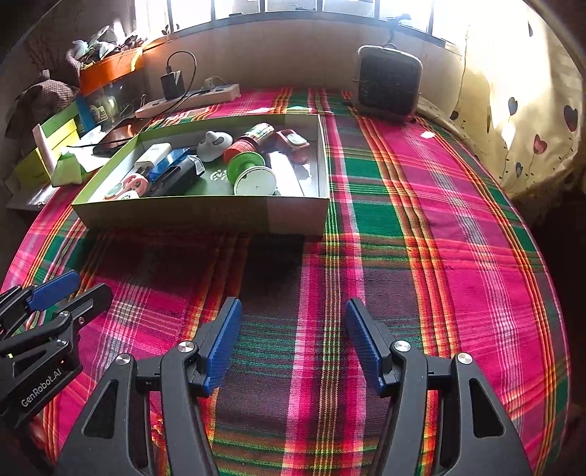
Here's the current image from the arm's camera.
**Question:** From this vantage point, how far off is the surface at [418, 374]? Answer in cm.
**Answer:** approximately 5.7 cm

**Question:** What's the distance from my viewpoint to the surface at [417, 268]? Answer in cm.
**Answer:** approximately 14.0 cm

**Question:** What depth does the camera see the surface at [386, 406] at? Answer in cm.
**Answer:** approximately 8.8 cm

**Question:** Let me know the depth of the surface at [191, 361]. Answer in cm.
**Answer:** approximately 6.9 cm

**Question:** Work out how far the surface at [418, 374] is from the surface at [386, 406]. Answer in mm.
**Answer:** approximately 52 mm

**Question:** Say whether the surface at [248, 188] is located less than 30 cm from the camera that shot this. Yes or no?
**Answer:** yes

